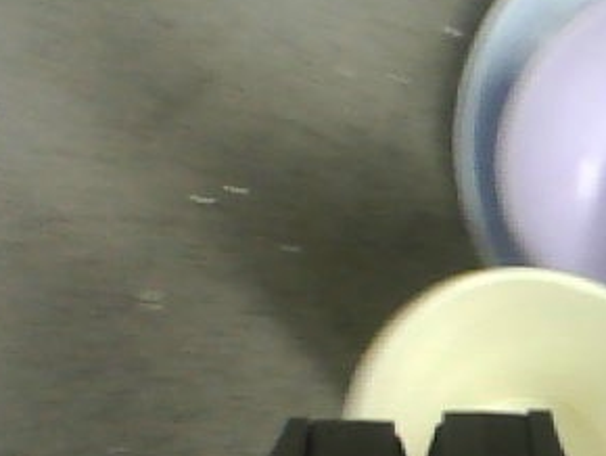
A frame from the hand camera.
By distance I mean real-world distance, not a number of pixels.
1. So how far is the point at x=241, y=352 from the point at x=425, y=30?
About 15.0 cm.
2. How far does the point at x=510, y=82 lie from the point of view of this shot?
About 37.9 cm.
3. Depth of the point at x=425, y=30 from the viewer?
About 42.2 cm.
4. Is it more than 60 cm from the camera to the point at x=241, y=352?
No.
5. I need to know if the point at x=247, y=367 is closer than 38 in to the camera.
Yes.
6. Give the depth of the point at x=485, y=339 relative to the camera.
About 28.1 cm.
